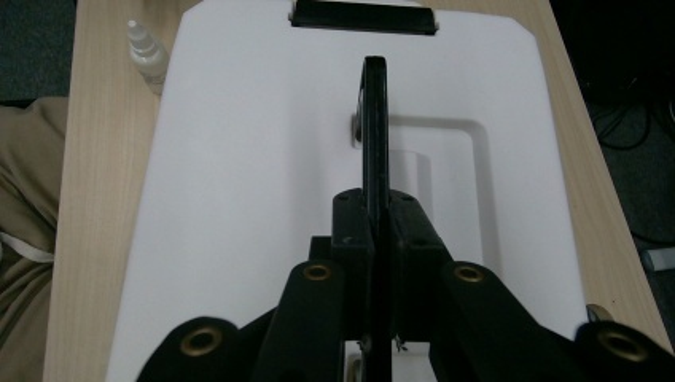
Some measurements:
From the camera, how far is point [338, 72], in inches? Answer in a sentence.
In camera coordinates, point [338, 72] has a depth of 6.4 inches.
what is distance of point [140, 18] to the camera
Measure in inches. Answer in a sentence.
Point [140, 18] lies at roughly 14.9 inches from the camera.
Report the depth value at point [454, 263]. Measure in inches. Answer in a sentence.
Point [454, 263] is at a depth of 2.9 inches.
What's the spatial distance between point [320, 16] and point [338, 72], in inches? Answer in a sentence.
The straight-line distance between point [320, 16] and point [338, 72] is 1.1 inches.
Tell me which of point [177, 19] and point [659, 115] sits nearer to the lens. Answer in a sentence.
Of point [177, 19] and point [659, 115], the lower depth value goes to point [177, 19].
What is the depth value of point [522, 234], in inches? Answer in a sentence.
Point [522, 234] is at a depth of 5.3 inches.
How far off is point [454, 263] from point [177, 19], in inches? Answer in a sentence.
The actual distance between point [177, 19] and point [454, 263] is close to 16.8 inches.
